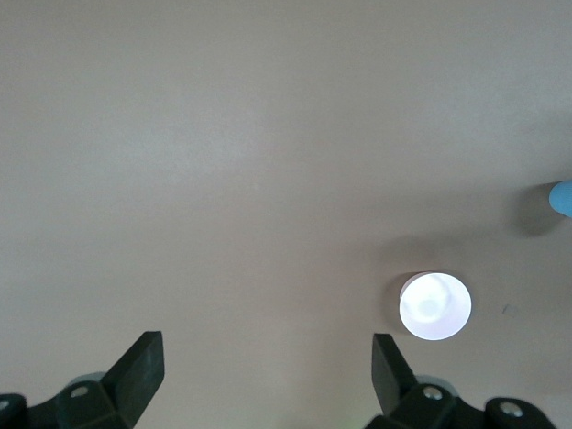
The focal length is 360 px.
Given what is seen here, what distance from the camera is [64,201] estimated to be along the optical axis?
0.64 m

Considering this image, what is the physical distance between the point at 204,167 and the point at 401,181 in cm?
33.7

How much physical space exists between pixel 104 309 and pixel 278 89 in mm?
515

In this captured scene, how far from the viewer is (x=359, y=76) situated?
0.58m

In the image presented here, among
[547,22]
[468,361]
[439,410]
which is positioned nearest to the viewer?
[439,410]

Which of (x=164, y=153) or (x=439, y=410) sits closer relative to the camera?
(x=439, y=410)

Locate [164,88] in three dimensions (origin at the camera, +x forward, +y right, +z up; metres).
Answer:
(0.604, -0.205, 0.213)

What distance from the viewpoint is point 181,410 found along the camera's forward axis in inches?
27.08

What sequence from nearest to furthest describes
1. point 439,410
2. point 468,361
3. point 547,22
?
point 439,410 → point 547,22 → point 468,361

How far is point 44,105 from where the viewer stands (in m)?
0.62

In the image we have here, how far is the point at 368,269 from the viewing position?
2.058ft

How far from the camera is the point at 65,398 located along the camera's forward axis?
4.04 inches

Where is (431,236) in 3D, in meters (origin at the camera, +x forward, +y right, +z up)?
(0.612, 0.252, -0.037)

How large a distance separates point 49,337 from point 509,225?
2.864ft

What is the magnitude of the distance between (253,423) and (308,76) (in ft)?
2.14

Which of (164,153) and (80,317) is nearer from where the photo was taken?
(164,153)

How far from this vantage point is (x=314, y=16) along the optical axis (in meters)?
0.57

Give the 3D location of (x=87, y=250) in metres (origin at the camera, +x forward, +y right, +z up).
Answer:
(0.653, -0.366, -0.067)

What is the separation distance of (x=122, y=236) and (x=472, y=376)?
2.273 feet

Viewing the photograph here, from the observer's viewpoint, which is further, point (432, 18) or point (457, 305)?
point (457, 305)

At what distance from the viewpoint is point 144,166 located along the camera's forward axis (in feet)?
2.05

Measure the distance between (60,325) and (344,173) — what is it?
60.7 cm

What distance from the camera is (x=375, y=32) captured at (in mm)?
571
